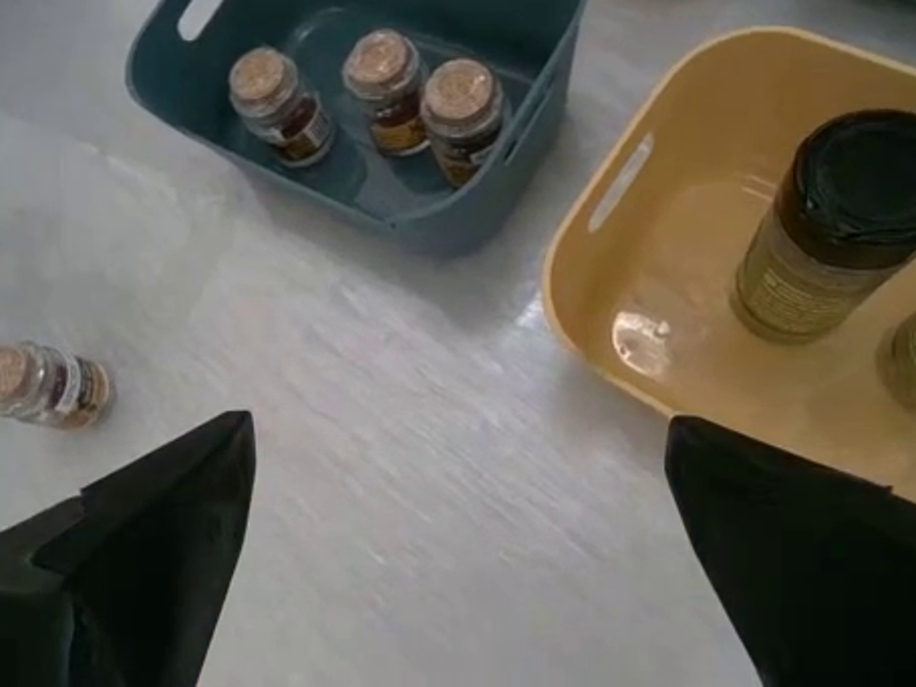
delta to the dark-topped jar at pixel <874, 186> (gripper frame) ... 12.4 cm right / 2.8 cm up / 9.1 cm forward
gripper translation to the small teal bin at pixel <490, 11> ... 3.5 cm right / 8.9 cm up / 26.7 cm forward
